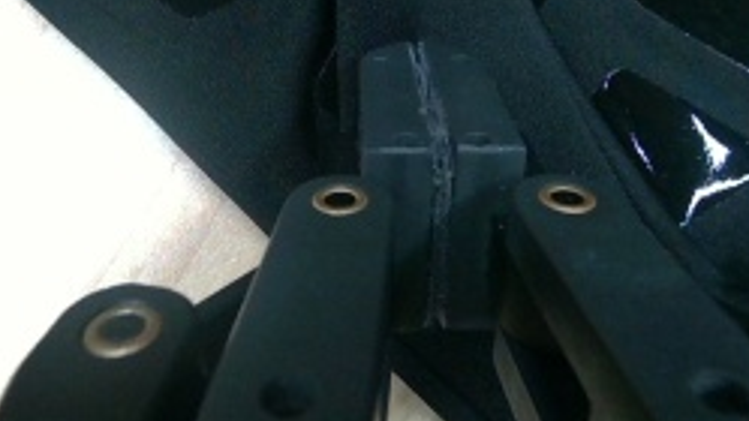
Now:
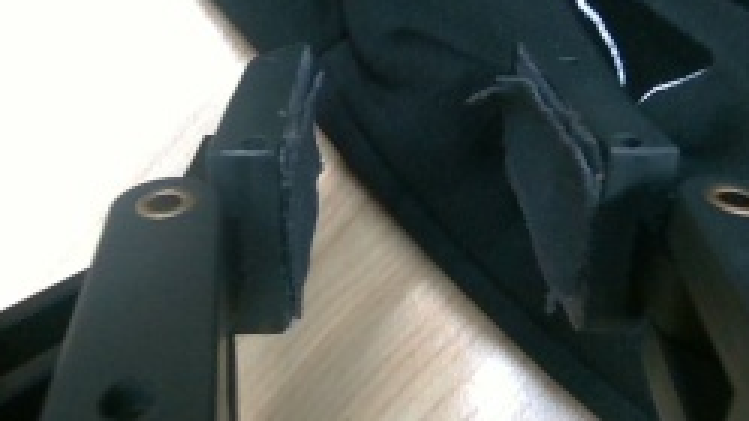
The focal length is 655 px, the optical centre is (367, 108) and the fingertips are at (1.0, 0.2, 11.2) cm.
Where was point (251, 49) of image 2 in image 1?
[228, 202]
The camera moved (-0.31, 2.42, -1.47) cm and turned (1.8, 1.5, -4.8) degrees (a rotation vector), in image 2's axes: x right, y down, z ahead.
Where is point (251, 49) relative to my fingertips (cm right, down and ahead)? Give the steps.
In image 1: (228, 202)
Lens distortion: small
Without the rotation = (228, 202) rotated by (-1.8, -1.5, 4.8) degrees = (201, 211)
Disparity in y = 211 − 49 = 162 px
Pixels from centre = 211 − 108 = 103 px
Depth = (focal length × move down − pixels from centre × move ahead) ÷ disparity = (655 × 2.42 − 103 × (-1.47)) ÷ 162 = (1585.1 − (-151.41)) ÷ 162 = 1736.51 ÷ 162 = 10.7 cm
Right of the camera = (x − centre x) × depth ÷ focal length = (251 − 367) × 10.7 ÷ 655 = -1.9 cm
Down from the camera = (y − centre y) × depth ÷ focal length = (49 − 108) × 10.7 ÷ 655 = -1.0 cm
From the fingertips = (right, down, depth) − fingertips = (-1.9, -1.0, 10.7) − (1.0, 0.2, 11.2) = (-2.9, -1.2, -0.5) cm
Between the fingers? maybe
